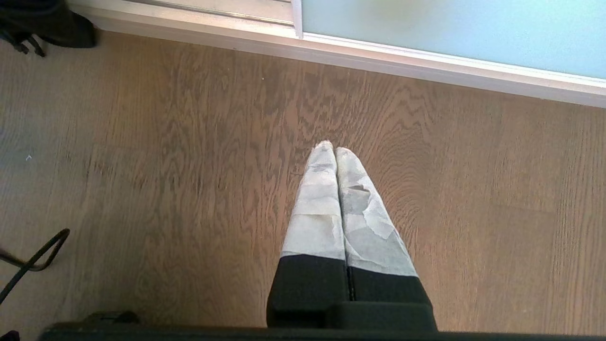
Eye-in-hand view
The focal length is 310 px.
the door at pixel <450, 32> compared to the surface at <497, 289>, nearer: the door at pixel <450, 32>
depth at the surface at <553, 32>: 40.6 cm
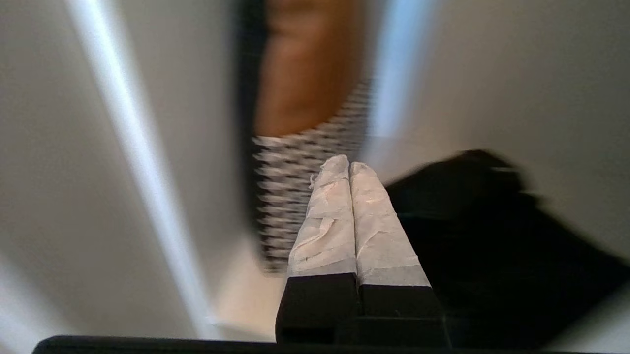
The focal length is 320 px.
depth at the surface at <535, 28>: 55.1 cm
